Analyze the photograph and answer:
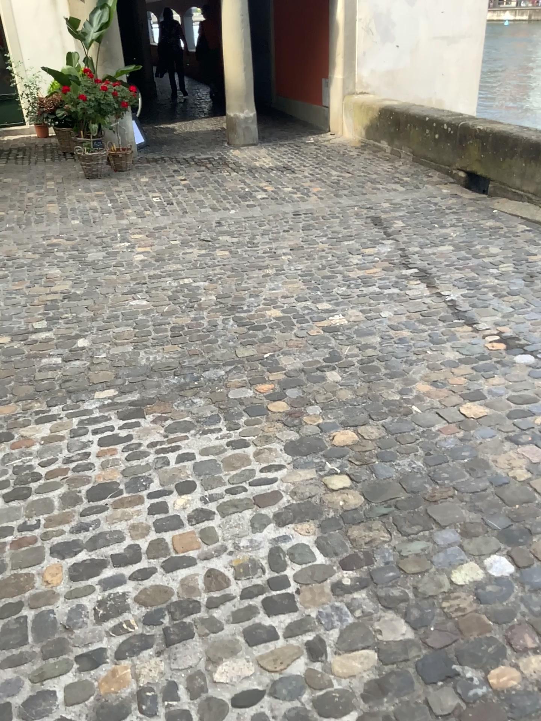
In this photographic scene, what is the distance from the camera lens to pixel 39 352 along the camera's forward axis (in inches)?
126

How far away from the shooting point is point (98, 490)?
2211mm

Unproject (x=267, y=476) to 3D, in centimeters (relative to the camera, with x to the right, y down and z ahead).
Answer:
(-1, 47, 228)

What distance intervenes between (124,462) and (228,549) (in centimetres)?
64

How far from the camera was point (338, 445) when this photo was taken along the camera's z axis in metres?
2.44

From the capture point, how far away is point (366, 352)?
314 cm

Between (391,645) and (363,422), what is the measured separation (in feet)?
3.51

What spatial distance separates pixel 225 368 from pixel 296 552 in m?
1.24

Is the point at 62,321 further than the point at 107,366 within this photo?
Yes

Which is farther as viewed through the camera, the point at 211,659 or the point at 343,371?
the point at 343,371

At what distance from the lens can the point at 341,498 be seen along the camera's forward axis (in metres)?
2.16

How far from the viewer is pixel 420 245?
15.4 ft

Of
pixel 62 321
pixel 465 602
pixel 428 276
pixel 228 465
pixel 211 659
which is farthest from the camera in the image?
pixel 428 276

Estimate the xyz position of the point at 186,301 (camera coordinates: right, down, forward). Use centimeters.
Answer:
(-52, -32, 376)

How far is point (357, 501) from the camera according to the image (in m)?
2.15

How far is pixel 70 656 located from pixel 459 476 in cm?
146

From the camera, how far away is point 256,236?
489 cm

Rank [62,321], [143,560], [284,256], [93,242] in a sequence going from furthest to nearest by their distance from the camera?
1. [93,242]
2. [284,256]
3. [62,321]
4. [143,560]

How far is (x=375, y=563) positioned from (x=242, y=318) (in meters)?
1.91

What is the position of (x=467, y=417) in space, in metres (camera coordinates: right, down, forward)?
(0.86, 0.28, 2.60)

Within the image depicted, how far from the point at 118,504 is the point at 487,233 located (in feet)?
13.1

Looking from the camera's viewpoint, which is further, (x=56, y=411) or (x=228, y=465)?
(x=56, y=411)

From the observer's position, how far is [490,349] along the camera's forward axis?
316 centimetres
